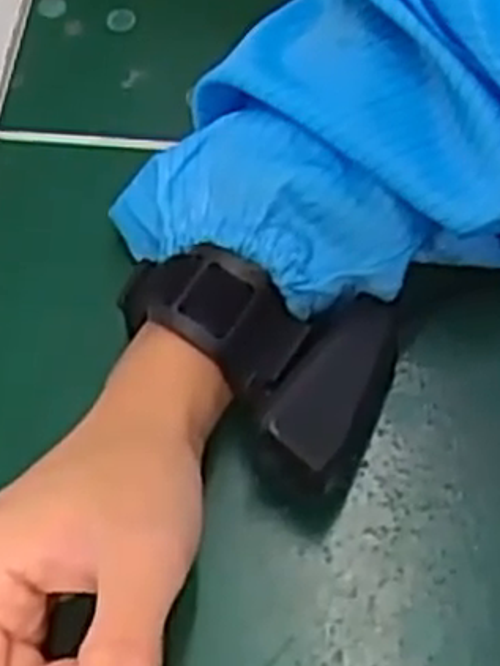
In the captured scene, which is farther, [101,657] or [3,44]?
[3,44]

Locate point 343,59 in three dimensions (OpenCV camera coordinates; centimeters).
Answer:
(3.4, -10.0, 39.9)

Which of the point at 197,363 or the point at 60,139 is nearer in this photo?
the point at 197,363

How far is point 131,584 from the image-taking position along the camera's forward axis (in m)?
0.315

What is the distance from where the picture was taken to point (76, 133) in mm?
476

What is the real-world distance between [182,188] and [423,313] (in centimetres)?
10.5

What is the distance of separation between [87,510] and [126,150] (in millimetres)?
197

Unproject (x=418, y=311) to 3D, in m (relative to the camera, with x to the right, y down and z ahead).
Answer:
(0.065, -0.009, 0.432)

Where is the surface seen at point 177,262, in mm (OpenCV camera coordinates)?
(-25, -24, 386)

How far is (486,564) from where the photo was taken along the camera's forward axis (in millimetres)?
393

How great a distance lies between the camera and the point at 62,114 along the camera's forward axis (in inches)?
18.90

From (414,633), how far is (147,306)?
140 mm

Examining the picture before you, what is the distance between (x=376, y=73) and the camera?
0.397m

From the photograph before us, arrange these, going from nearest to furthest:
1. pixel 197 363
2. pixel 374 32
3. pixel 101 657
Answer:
pixel 101 657
pixel 197 363
pixel 374 32

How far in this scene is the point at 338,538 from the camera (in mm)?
400

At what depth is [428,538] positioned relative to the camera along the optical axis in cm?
39.7

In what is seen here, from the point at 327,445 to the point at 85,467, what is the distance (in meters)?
0.080

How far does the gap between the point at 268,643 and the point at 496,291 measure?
0.512ft

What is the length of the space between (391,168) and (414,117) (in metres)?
0.022

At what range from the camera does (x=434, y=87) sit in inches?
15.59

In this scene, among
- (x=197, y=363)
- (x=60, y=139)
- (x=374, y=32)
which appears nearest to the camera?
(x=197, y=363)

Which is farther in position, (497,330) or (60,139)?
(60,139)

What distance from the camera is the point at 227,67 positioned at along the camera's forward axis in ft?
1.330
